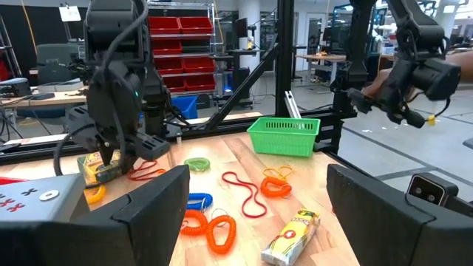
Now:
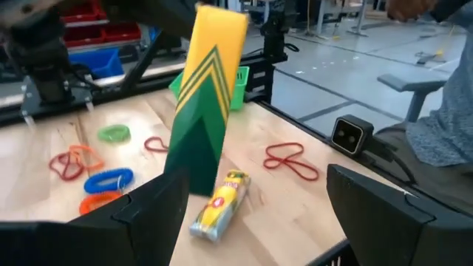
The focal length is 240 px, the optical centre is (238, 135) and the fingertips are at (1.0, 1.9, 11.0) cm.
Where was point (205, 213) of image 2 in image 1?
[276, 243]
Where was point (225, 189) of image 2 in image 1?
[296, 224]
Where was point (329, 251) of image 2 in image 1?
out of view
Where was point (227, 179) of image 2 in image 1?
[297, 216]
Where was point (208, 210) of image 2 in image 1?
[279, 240]
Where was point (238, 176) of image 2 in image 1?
[309, 214]
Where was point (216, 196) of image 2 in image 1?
[287, 228]
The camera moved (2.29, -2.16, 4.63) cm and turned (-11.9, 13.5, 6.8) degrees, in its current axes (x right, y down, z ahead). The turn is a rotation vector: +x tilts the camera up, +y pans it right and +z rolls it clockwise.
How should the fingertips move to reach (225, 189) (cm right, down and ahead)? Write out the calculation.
In image 1: (296, 224)
Lens distortion: small
Without the rotation = (296, 224) rotated by (11.9, -13.5, -6.8) degrees = (243, 165)
Disparity in y = 165 - 189 = -24 px
Pixels from centre = 165 - 135 = 30 px
Depth = (focal length * move down - pixels from centre * move ahead) / disparity = (240 * (-2.16) - 30 * 4.63) / (-24) = (-518.4 - 138.9) / (-24) = -657.3 / (-24) = 27.4 cm
Right of the camera = (x - centre x) * depth / focal length = (225 - 238) * 27.4 / 240 = -1.5 cm
Down from the camera = (y - centre y) * depth / focal length = (189 - 135) * 27.4 / 240 = 6.2 cm
From the fingertips = (right, down, depth) - fingertips = (-1.5, 6.2, 27.4) - (1.0, 1.9, 11.0) = (-2.5, 4.3, 16.4) cm
Between the fingers? no
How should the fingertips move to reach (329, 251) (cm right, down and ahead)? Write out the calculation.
In image 1: out of view, so can't triangulate
Estimated depth: about 18.5 cm
Right of the camera: about 7.1 cm
Down from the camera: about 9.1 cm
From the fingertips = (right, down, depth) - fingertips = (7.1, 9.1, 18.5) - (1.0, 1.9, 11.0) = (6.1, 7.2, 7.5) cm
Between the fingers? no
